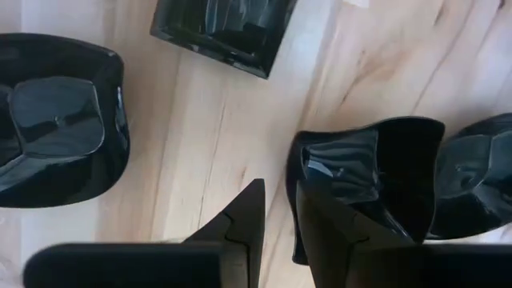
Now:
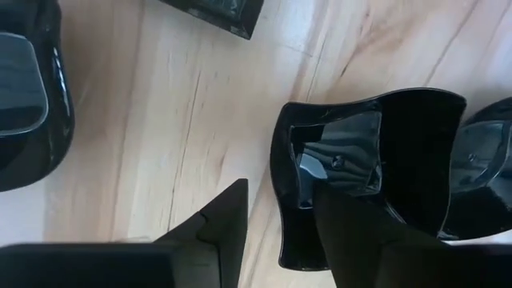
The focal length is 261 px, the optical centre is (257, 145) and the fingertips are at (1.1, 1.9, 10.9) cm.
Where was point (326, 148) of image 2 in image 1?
[331, 163]
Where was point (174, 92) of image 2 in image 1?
[204, 120]
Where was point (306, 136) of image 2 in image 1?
[314, 154]
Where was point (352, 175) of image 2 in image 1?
[353, 184]
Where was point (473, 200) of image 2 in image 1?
[459, 204]
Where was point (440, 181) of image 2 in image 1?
[427, 190]
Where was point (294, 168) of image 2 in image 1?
[304, 180]
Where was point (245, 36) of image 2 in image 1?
[263, 76]
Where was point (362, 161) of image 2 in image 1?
[361, 172]
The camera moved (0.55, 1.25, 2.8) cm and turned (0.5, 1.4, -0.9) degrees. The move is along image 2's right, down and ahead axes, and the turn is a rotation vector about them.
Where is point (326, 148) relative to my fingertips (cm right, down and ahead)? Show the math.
In image 1: (331, 163)
Lens distortion: small
Without the rotation = (331, 163) rotated by (-0.5, -1.4, 0.9) degrees = (324, 166)
Disparity in y = 166 - 148 = 18 px
Pixels from centre = 166 - 145 = 21 px
Depth = (focal length * move down - pixels from centre * move ahead) / disparity = (261 * 1.25 - 21 * 2.8) / 18 = (326.25 - 58.8) / 18 = 267.45 / 18 = 14.9 cm
Right of the camera = (x - centre x) * depth / focal length = (326 - 257) * 14.9 / 261 = 3.9 cm
Down from the camera = (y - centre y) * depth / focal length = (148 - 145) * 14.9 / 261 = 0.2 cm
From the fingertips = (right, down, depth) - fingertips = (3.9, 0.2, 14.9) - (1.1, 1.9, 10.9) = (2.8, -1.7, 4.0) cm
Between the fingers? no
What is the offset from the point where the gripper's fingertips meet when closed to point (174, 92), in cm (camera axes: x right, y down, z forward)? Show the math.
In image 1: (204, 120)
Lens distortion: small
Without the rotation = (204, 120) rotated by (-0.5, -1.4, 0.9) degrees = (198, 121)
Disparity in y = 121 - 92 = 29 px
Pixels from centre = 121 - 145 = -24 px
Depth = (focal length * move down - pixels from centre * move ahead) / disparity = (261 * 1.25 - (-24) * 2.8) / 29 = (326.25 - (-67.2)) / 29 = 393.45 / 29 = 13.6 cm
Right of the camera = (x - centre x) * depth / focal length = (174 - 257) * 13.6 / 261 = -4.3 cm
Down from the camera = (y - centre y) * depth / focal length = (92 - 145) * 13.6 / 261 = -2.8 cm
From the fingertips = (right, down, depth) - fingertips = (-4.3, -2.8, 13.6) - (1.1, 1.9, 10.9) = (-5.4, -4.7, 2.7) cm
Between the fingers? no
